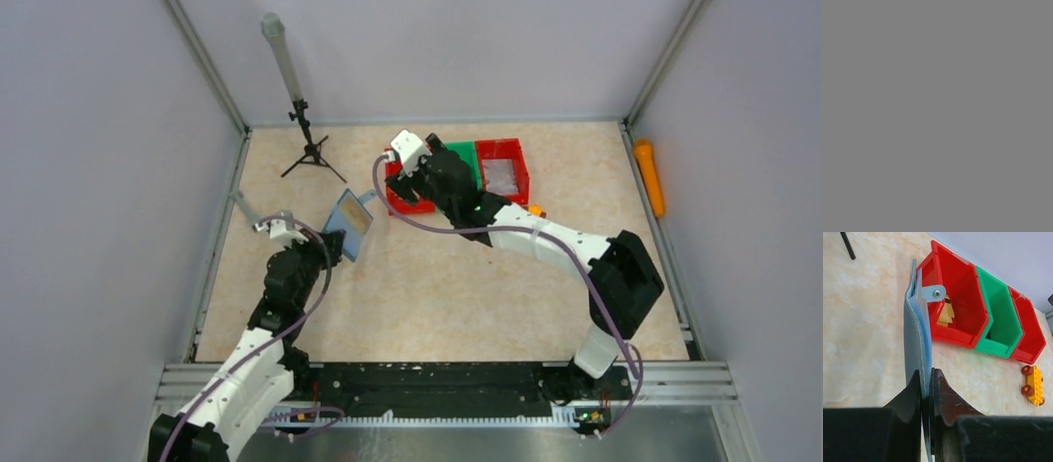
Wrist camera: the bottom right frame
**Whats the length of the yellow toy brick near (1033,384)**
10.0 centimetres

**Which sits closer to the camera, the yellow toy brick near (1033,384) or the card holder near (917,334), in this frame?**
the card holder

